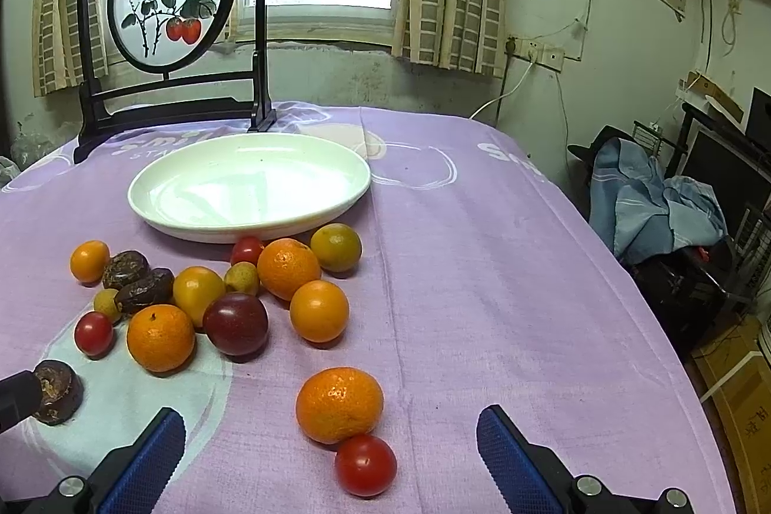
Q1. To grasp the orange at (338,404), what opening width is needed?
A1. Best guess: 0.04 metres.

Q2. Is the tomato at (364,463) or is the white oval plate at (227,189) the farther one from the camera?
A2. My answer is the white oval plate.

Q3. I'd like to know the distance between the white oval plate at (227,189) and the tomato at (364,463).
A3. Around 0.33 metres.

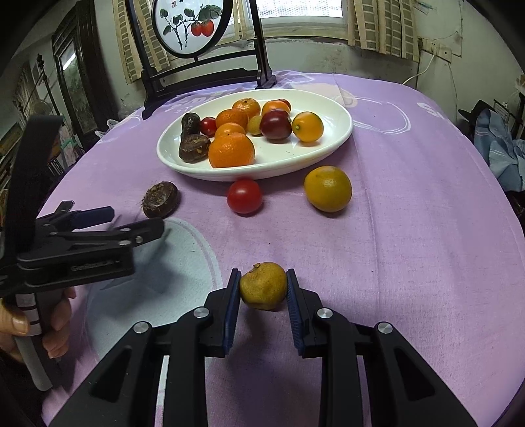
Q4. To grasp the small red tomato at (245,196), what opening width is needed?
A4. Best guess: 0.03 metres.

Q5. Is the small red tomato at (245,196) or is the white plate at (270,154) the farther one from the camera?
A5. My answer is the white plate.

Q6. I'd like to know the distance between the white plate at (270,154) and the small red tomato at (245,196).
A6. Around 0.08 metres.

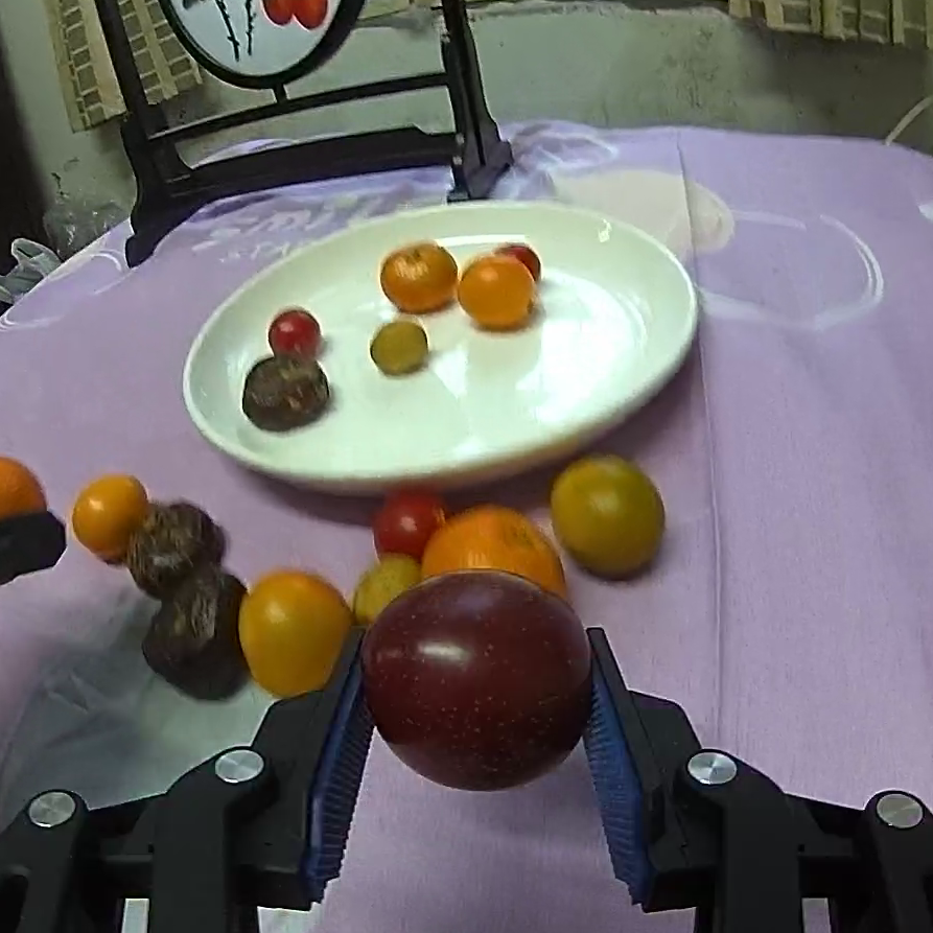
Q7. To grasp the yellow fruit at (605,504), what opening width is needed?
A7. Best guess: 0.04 metres.

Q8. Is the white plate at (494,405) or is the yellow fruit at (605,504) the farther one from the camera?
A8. My answer is the white plate.

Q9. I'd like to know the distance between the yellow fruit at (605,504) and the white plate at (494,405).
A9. Around 0.10 metres.

